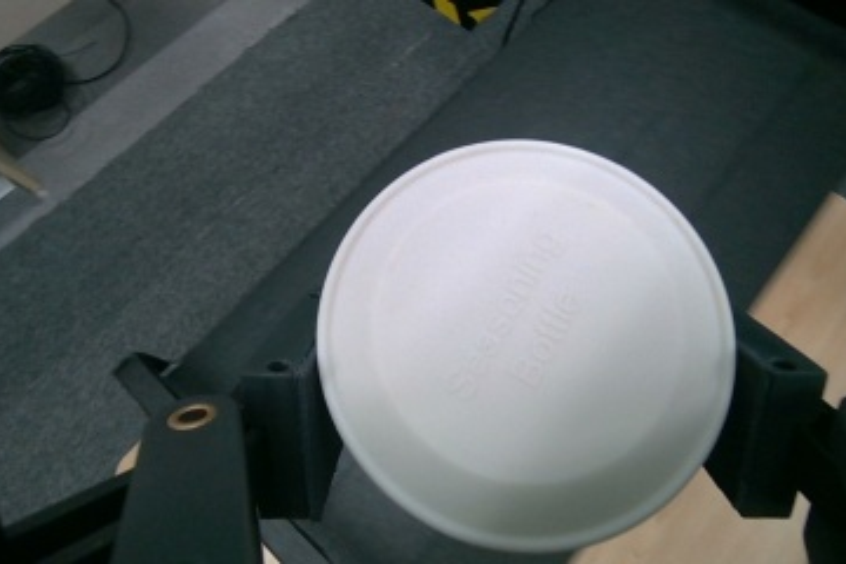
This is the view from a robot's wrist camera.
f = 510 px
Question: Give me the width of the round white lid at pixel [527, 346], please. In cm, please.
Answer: About 6.7 centimetres.

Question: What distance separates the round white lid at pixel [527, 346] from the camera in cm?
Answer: About 8.3 centimetres.

